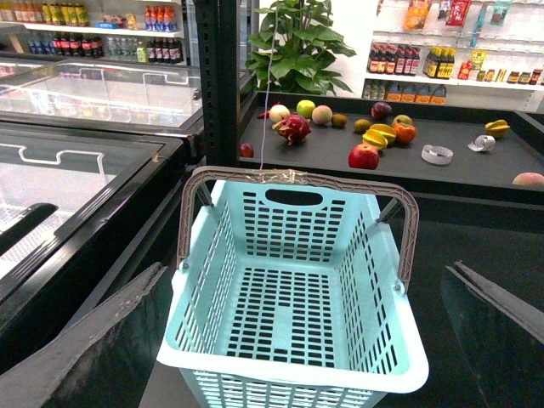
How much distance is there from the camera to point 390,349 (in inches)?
15.45

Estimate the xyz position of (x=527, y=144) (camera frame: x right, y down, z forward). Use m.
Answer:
(1.062, -0.269, 1.395)

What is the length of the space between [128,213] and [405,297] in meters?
0.495

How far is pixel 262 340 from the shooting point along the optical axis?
22.44 inches

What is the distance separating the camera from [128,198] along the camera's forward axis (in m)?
0.637

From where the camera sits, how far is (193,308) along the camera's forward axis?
0.441 metres

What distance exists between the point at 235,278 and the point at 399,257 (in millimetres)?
360

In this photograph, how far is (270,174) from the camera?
15.93 inches

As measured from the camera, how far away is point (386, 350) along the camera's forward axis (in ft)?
1.322

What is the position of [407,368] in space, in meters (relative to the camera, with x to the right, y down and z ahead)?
(0.140, 0.164, 0.346)

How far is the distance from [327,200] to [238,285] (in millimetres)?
240

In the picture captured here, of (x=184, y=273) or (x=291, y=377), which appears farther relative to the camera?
(x=184, y=273)

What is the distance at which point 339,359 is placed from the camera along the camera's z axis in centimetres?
54.5

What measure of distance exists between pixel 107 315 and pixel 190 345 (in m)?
0.395

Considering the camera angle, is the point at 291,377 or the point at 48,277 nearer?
the point at 291,377

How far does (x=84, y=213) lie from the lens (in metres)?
0.586

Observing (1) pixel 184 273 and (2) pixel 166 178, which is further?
(2) pixel 166 178

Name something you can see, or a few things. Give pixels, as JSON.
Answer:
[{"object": "thin cord", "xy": [268, 82]}]
